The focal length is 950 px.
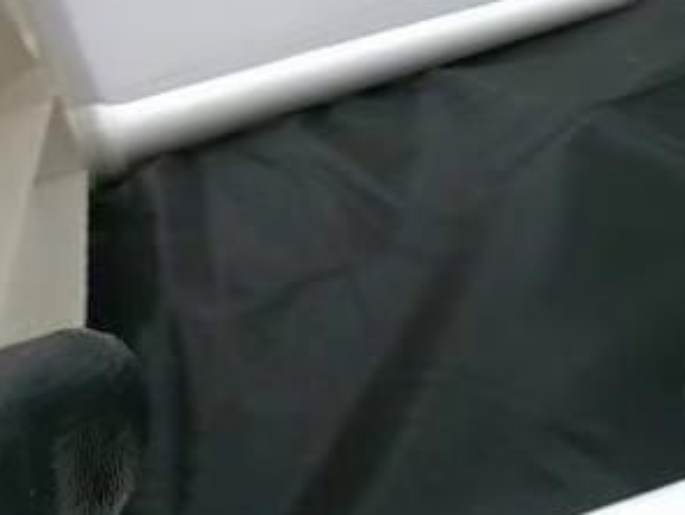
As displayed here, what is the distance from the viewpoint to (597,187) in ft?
1.191

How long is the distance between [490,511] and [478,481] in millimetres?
12

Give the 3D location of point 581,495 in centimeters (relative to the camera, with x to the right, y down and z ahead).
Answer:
(5.4, 5.3, 21.0)

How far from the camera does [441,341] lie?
0.292m

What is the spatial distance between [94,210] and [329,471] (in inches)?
12.40

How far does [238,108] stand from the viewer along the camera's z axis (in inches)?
22.69

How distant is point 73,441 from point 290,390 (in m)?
0.210

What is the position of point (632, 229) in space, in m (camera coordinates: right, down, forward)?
(0.099, -0.010, 0.324)

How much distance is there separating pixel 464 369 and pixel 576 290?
0.049 metres

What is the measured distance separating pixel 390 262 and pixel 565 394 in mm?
123

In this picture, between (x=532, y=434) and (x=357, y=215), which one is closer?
(x=532, y=434)

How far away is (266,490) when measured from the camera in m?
0.245

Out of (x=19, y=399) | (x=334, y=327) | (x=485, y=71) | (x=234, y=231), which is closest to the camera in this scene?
(x=19, y=399)

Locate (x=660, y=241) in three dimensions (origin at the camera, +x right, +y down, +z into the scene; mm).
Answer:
(104, -5, 309)

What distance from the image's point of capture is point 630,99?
0.449 metres

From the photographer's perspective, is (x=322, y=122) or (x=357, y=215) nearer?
(x=357, y=215)

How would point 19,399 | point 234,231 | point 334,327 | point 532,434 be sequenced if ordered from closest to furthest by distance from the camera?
point 19,399
point 532,434
point 334,327
point 234,231

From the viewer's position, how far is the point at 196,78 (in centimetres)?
66.1

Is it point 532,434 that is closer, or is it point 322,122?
point 532,434

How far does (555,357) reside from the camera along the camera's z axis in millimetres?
265

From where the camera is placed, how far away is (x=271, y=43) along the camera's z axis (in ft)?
2.175

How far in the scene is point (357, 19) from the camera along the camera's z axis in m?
0.668

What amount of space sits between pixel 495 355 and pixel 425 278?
0.065 meters
